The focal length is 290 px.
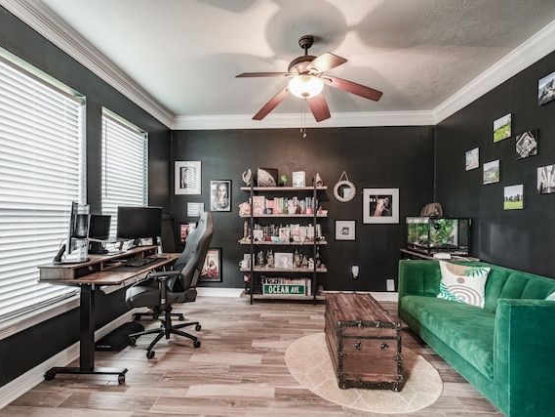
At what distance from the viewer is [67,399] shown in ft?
6.29

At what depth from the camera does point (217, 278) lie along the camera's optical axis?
14.4 feet

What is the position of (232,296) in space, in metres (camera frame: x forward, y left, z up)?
(4.32, 0.68, -1.33)

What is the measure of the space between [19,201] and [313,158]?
3441 millimetres

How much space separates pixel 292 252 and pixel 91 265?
2.69 meters

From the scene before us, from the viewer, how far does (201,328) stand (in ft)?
10.2

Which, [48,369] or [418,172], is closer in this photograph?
[48,369]

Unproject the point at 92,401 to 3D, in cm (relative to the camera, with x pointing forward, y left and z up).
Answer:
(191, 127, -132)

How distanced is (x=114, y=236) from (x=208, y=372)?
69.8 inches

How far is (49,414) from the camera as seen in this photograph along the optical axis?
5.82 feet

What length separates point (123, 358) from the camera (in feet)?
8.11

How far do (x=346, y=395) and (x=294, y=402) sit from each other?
382 mm

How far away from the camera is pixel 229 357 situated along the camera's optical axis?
2.50 meters

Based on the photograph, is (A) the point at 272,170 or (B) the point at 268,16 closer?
(B) the point at 268,16

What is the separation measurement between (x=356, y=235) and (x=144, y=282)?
9.58 ft

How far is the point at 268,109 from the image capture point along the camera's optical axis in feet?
9.20

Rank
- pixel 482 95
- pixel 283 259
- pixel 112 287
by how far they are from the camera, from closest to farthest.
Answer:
pixel 112 287
pixel 482 95
pixel 283 259

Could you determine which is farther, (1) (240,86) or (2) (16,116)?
(1) (240,86)

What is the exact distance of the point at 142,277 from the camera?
2577mm

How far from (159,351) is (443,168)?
4133mm

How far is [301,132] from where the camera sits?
14.2 ft

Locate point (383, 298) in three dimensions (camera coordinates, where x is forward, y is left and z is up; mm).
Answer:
(4256, -1550, -1313)

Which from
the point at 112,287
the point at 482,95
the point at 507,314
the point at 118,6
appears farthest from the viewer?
the point at 482,95
